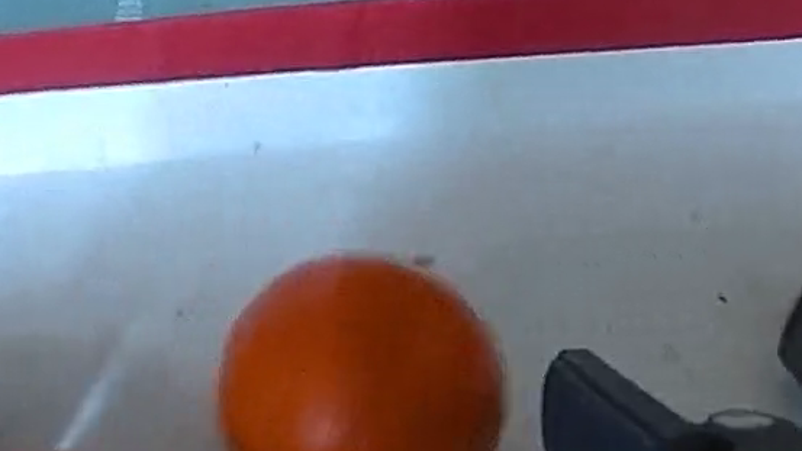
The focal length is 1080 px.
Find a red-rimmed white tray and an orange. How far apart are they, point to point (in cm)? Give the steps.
Red-rimmed white tray: pixel (633, 168), depth: about 23.8 cm
Orange: pixel (358, 377), depth: about 14.4 cm
Difference across the image: about 7.5 cm
Depth difference = 23.8 - 14.4 = 9.4 cm
Distance = sqrt(difference across the image^2 + depth difference^2) = sqrt(7.5^2 + 9.4^2) = 12.0 cm
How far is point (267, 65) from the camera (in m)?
0.246
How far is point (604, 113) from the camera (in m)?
0.254
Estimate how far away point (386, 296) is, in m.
0.151
